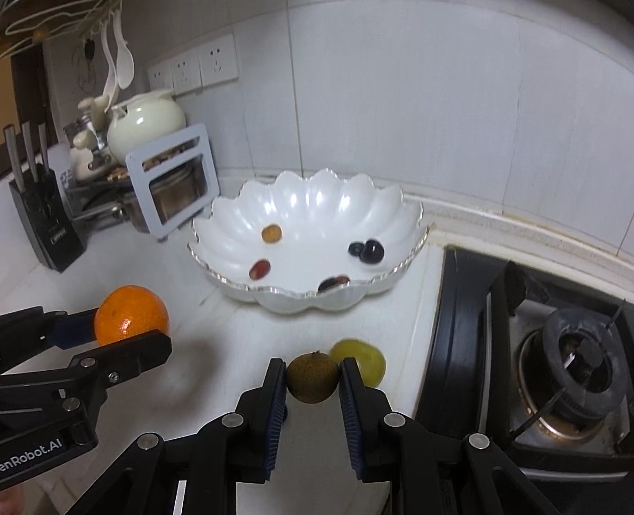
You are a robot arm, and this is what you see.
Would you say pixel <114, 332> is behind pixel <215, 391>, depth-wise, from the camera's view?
No.

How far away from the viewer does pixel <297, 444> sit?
18.1 cm.

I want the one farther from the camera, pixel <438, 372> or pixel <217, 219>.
Pixel <217, 219>.

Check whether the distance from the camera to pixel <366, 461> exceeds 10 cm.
No.

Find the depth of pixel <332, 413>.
20.2 cm.

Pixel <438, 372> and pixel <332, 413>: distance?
10.0 cm.

